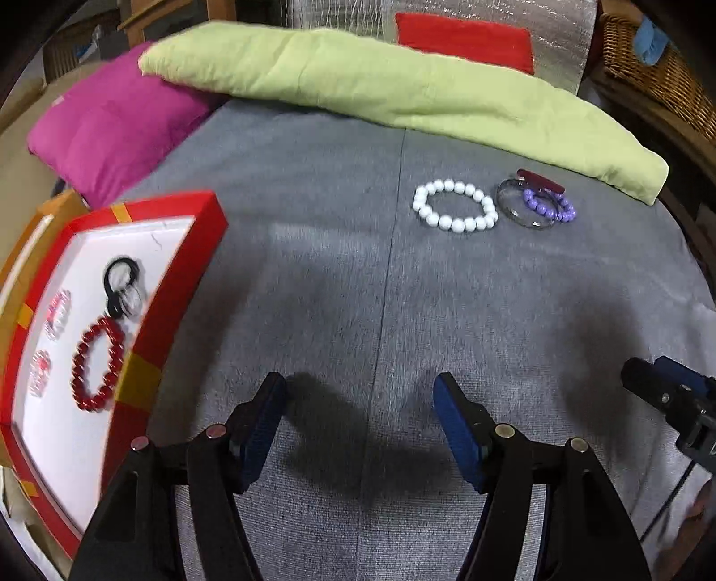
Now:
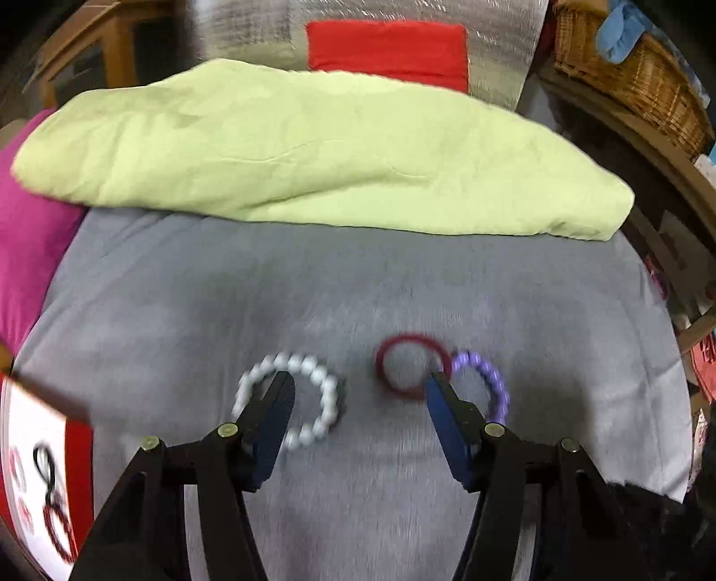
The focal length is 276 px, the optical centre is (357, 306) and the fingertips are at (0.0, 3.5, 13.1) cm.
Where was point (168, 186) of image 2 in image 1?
[331, 83]
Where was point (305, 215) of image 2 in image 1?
[439, 127]
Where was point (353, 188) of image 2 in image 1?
[471, 116]
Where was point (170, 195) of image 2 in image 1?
[331, 90]
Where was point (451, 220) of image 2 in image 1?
[540, 151]
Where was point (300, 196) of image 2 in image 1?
[436, 114]
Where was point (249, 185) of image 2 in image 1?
[402, 95]
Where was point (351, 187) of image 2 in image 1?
[470, 115]
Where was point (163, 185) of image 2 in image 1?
[326, 82]
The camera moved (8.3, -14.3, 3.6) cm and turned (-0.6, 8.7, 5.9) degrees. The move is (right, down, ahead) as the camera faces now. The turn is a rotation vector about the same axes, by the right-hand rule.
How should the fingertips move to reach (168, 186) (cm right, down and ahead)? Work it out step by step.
In image 1: (331, 83)
Lens distortion: too large to triangulate
Depth by eye ~ 19.0 cm
Right of the camera ~ -17.4 cm
Down from the camera ~ -11.1 cm
From the fingertips = (right, down, depth) - fingertips = (-17.4, -11.1, 19.0) - (0.0, 3.5, 13.1) = (-17.4, -14.6, 5.9) cm
Is that point where the fingertips would close? no
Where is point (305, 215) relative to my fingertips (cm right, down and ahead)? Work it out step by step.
In image 1: (439, 127)
Lens distortion: too large to triangulate
Depth by eye ~ 24.4 cm
Right of the camera ~ -4.9 cm
Down from the camera ~ -8.5 cm
From the fingertips = (right, down, depth) - fingertips = (-4.9, -8.5, 24.4) - (0.0, 3.5, 13.1) = (-4.9, -12.0, 11.3) cm
Is that point where the fingertips would close? no
